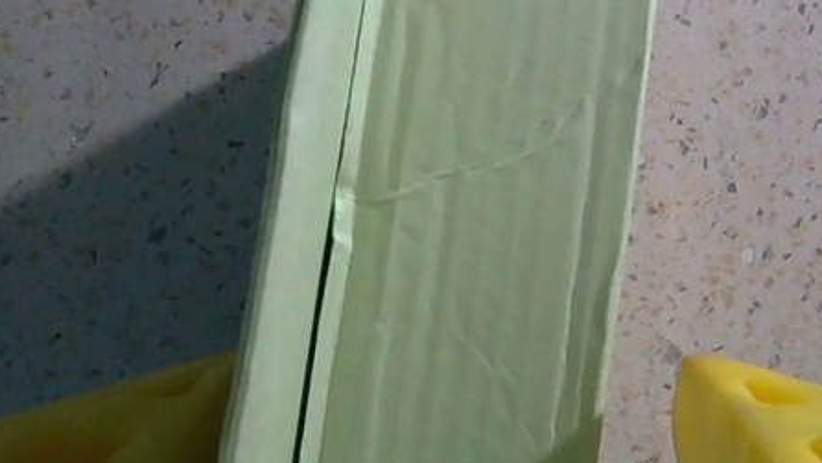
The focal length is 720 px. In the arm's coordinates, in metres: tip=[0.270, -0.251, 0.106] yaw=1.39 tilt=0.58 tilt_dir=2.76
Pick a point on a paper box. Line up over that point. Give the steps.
Paper box: at (500, 172)
Going straight down, the gripper lands at: (470, 395)
Offset right in the image ≈ 0.002 m
Offset up in the image ≈ 0.029 m
Image right, in the arm's axes = (cos(yaw), sin(yaw)) = (cos(1.39), sin(1.39)) = (0.180, 0.984)
Image up, in the arm's axes = (-sin(yaw), cos(yaw)) = (-0.984, 0.180)
Move = offset right * image right + offset up * image up = 0.002 * (0.180, 0.984) + 0.029 * (-0.984, 0.180) = (-0.028, 0.007) m
Goal = tip + move = (0.270, -0.251) + (-0.028, 0.007) = (0.242, -0.244) m
Distance to move = sqrt((-0.028)^2 + 0.007^2) = 0.029 m
Lined up already (within 0.02 m)? 0.029 >= 0.02, so no
